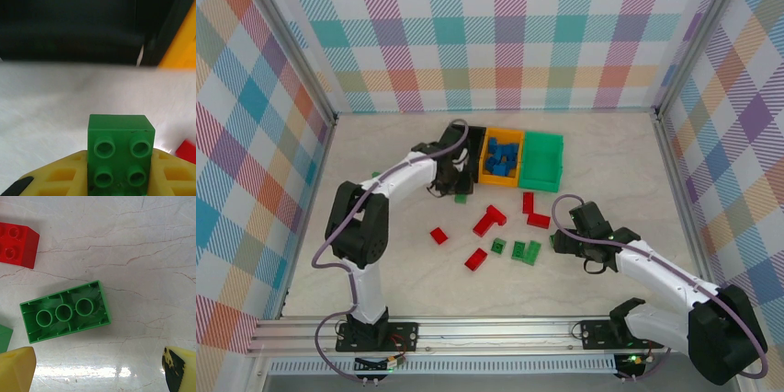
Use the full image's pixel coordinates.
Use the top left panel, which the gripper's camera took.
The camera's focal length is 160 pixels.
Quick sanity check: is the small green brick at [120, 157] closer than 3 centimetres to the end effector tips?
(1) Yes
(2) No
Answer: (1) Yes
